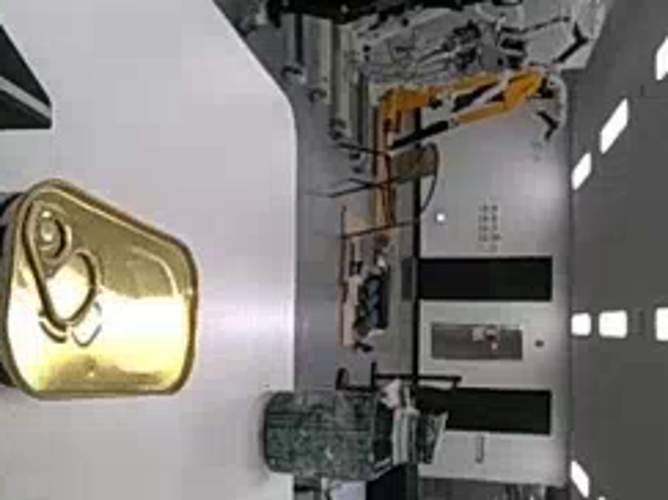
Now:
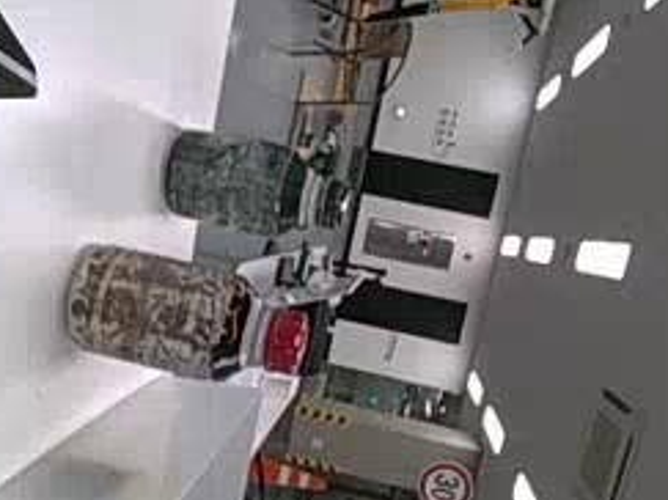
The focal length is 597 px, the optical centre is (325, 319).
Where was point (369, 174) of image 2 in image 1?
[422, 281]
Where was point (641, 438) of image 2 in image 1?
out of view
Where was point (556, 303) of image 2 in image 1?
[646, 378]
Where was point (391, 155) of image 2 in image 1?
[440, 259]
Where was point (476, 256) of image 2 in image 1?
[548, 341]
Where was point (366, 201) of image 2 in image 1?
[425, 307]
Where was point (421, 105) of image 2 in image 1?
[460, 209]
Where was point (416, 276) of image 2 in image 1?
[490, 372]
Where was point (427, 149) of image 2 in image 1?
[475, 247]
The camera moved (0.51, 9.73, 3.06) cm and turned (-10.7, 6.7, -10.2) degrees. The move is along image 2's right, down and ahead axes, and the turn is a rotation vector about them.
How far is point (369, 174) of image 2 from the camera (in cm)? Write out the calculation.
Match in image 1: (422, 281)
Lens distortion: small
Without the rotation = (422, 281) rotated by (10.7, -6.7, 10.2) degrees = (368, 180)
Parallax in y = 180 - 174 = 6 px, too small to triangulate
Estimated depth ≈ 840.0 cm
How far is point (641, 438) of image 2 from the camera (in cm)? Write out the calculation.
Match in image 1: out of view, so can't triangulate
Estimated depth ≈ 370.4 cm
